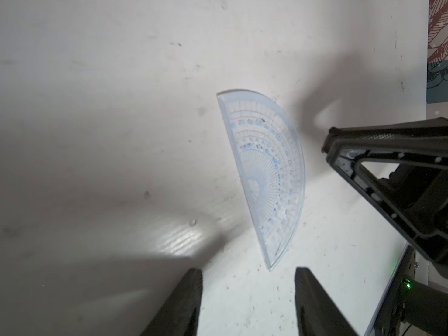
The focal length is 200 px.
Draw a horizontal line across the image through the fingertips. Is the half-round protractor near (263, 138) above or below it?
above
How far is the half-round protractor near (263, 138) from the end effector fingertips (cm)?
6.9
